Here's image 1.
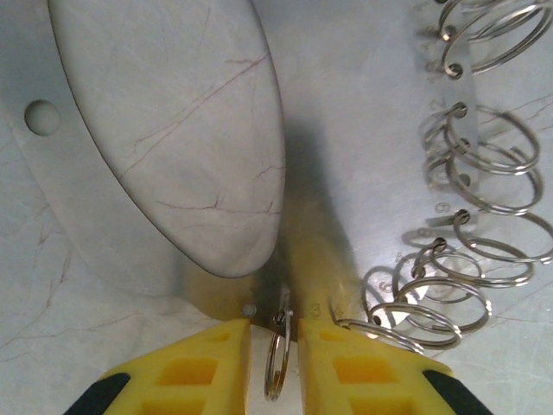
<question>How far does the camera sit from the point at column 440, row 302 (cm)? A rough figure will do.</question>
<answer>10 centimeters</answer>
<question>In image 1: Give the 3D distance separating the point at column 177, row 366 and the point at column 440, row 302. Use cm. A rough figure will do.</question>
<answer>8 centimeters</answer>
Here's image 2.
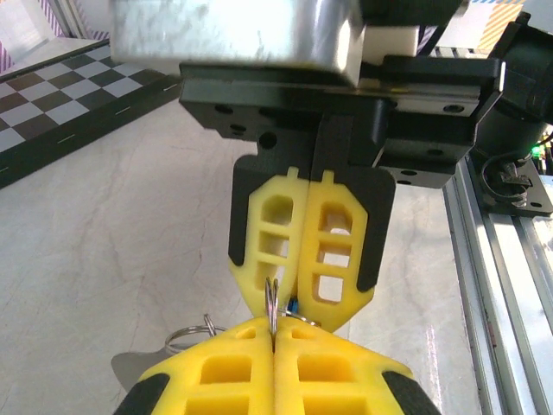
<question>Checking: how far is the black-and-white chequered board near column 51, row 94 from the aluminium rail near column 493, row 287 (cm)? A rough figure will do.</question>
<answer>56 centimeters</answer>
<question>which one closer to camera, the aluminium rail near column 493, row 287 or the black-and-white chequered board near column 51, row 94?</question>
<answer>the aluminium rail</answer>
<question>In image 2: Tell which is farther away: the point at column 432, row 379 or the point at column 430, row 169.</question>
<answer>the point at column 432, row 379</answer>
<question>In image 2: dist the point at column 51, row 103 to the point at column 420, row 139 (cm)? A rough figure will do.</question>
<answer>47 centimeters</answer>
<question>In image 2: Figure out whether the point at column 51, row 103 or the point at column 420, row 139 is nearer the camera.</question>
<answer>the point at column 420, row 139</answer>
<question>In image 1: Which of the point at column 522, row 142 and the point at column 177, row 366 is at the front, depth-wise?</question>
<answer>the point at column 177, row 366</answer>
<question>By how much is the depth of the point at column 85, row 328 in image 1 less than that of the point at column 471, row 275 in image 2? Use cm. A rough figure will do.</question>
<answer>21 centimeters</answer>
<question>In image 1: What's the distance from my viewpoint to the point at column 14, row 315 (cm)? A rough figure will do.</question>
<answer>10 centimeters</answer>
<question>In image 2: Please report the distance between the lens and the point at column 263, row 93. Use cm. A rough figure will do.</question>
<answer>11 centimeters</answer>
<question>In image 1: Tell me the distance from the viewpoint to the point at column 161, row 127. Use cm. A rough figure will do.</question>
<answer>9 centimeters</answer>
